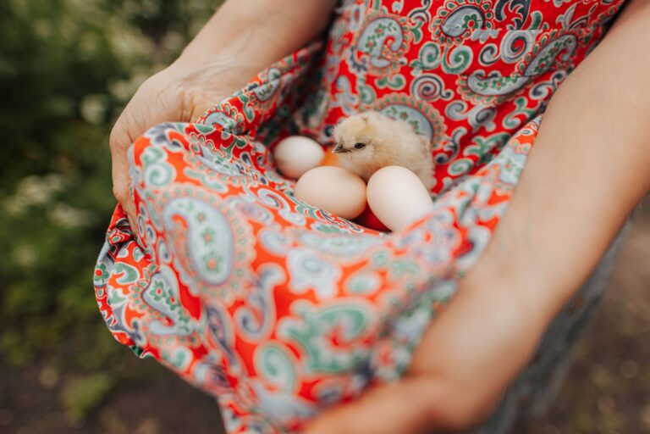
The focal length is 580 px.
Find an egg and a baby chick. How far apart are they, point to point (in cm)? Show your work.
Egg: at (333, 191), depth ~ 45.1 cm
Baby chick: at (382, 147), depth ~ 45.2 cm
Gap across the image ~ 5.2 cm
Depth gap = 45.2 - 45.1 = 0.1 cm
Straight-line distance = sqrt(gap across the image**2 + depth gap**2) = sqrt(5.2**2 + 0.1**2) = 5.2 cm
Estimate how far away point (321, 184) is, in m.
0.454
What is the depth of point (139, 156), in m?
0.361
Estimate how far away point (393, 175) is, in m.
0.441
